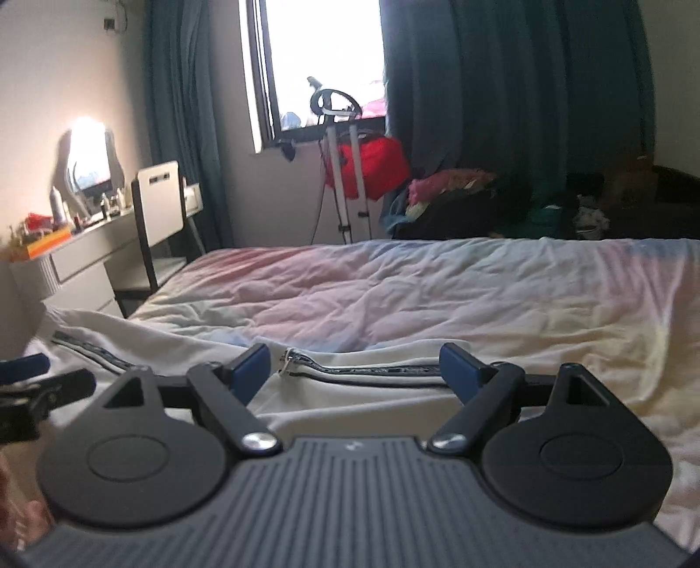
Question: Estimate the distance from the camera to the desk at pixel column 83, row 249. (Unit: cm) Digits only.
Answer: 98

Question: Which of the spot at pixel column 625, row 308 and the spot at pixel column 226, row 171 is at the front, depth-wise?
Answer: spot at pixel column 625, row 308

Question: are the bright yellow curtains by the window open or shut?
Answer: The curtains are dark blue-green, not yellow, and they're partly open.

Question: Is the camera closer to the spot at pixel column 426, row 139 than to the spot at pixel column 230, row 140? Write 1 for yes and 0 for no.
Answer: 1

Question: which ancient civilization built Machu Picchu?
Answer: The Inca

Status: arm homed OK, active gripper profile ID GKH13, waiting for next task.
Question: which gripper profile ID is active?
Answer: GKH13

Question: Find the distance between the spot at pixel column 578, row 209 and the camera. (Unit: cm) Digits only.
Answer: 112

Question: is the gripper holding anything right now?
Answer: No clear grip on anything; its jaws are open in front of white zippered fabric.

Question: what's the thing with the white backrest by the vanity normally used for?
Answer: It's a chair, used for sitting on.

